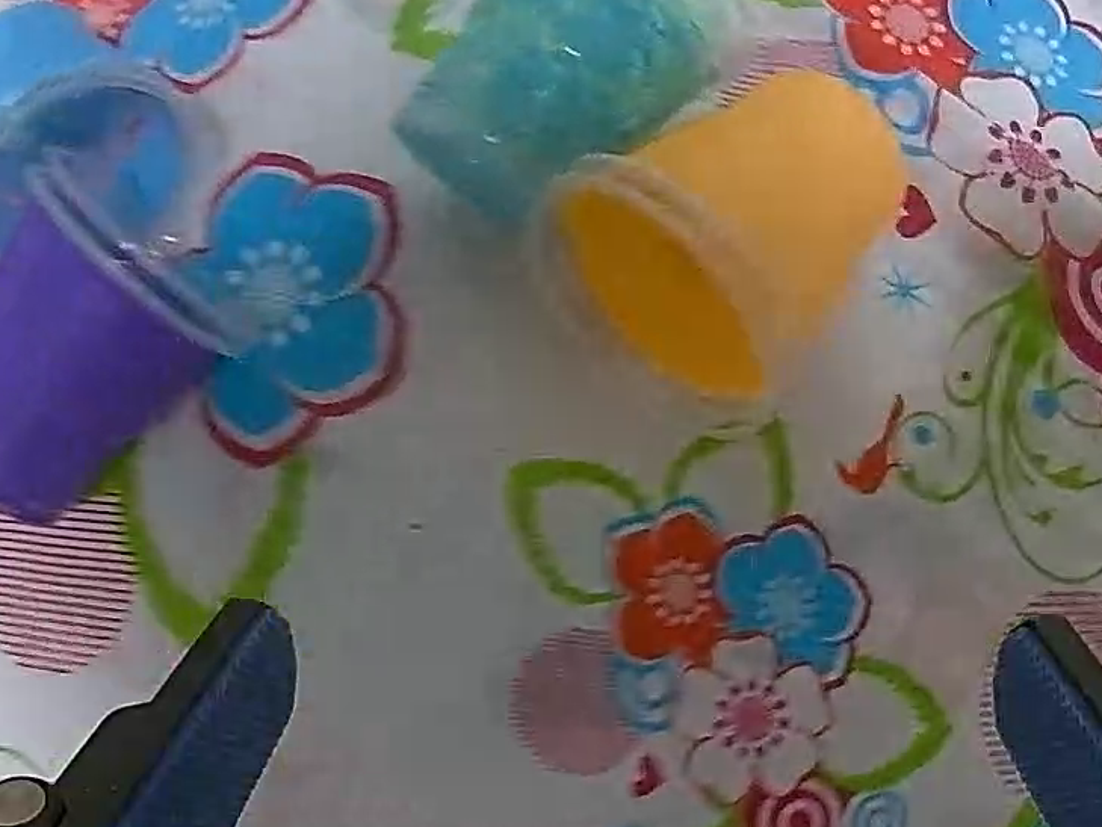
If this photo were flipped left to right, would the glittery cup at 599,32 appear to the left or right of the purple cup at 79,345?
A: right B: left
Answer: B: left
Working up from the photo's lower edge, would the glittery cup at 599,32 be met later than the purple cup at 79,345?
A: yes B: no
Answer: A: yes
From the camera's angle, does the orange cup at 717,244 head right if it's pushed away from the purple cup at 79,345?
A: no B: yes
Answer: B: yes
Which side, left or right, should the arm veer to deliberately nudge the orange cup at 717,244?
A: left B: right
Answer: B: right
